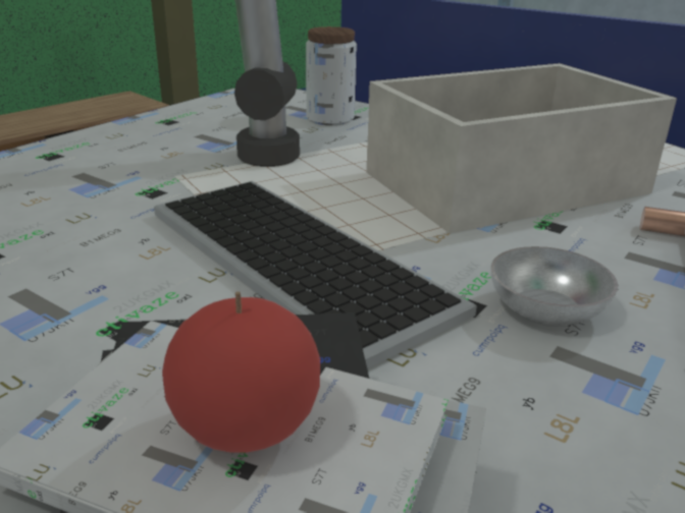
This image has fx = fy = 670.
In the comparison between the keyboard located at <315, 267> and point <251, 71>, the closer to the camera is the keyboard located at <315, 267>.
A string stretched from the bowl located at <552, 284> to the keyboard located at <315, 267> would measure 22.1 cm.
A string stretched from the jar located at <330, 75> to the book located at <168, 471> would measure 81.8 cm.
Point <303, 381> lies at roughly 29.4 cm from the camera.
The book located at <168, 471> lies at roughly 30.4 cm from the camera.
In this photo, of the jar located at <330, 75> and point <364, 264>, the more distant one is the jar located at <330, 75>.
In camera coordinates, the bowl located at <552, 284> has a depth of 62.1 cm.
